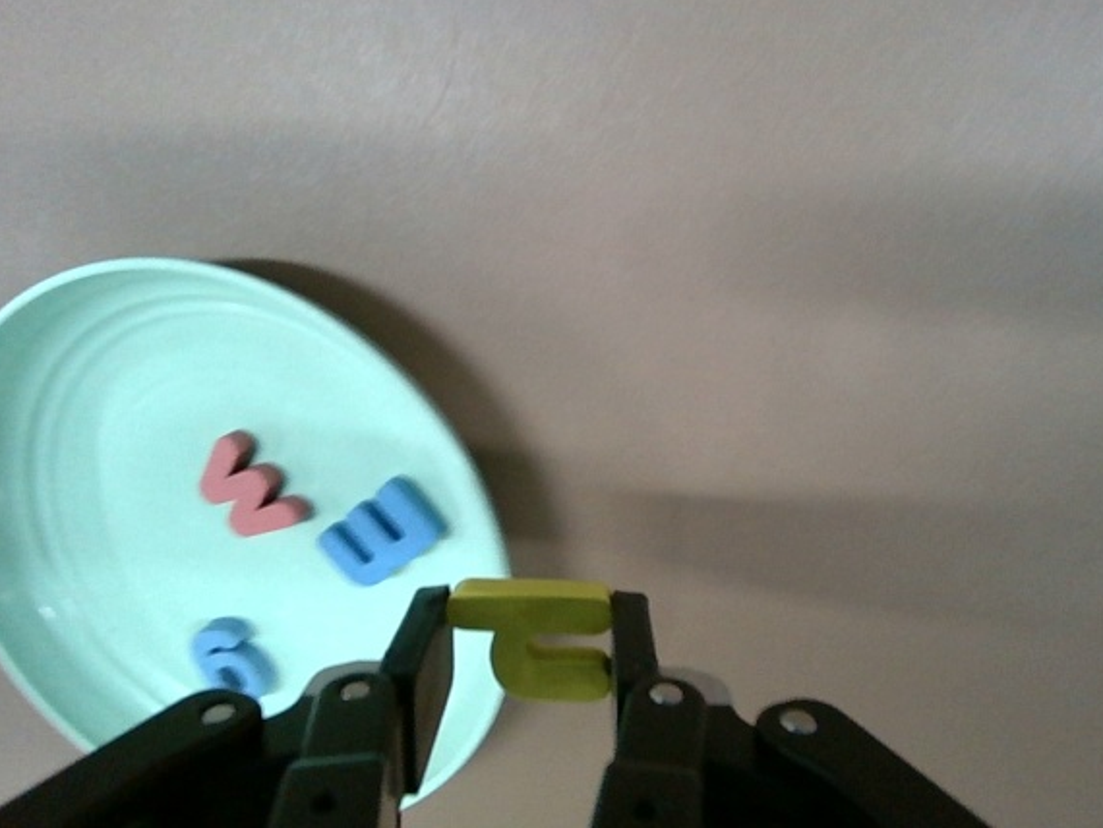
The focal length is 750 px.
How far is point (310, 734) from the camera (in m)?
0.11
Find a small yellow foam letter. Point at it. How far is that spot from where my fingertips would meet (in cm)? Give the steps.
Where the fingertips would meet: pixel (529, 655), depth ~ 16.4 cm
Small yellow foam letter: pixel (533, 635), depth ~ 14.9 cm
Ahead = object depth - fingertip depth = 14.9 - 16.4 = -1.5 cm
Right of the fingertips ~ 0.2 cm
Down from the fingertips ~ -1.0 cm
Distance = sqrt(ahead**2 + right**2 + down**2) = sqrt((-1.5)**2 + 0.2**2 + (-1.0)**2) = 1.8 cm
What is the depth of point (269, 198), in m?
0.22
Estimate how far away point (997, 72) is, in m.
0.18
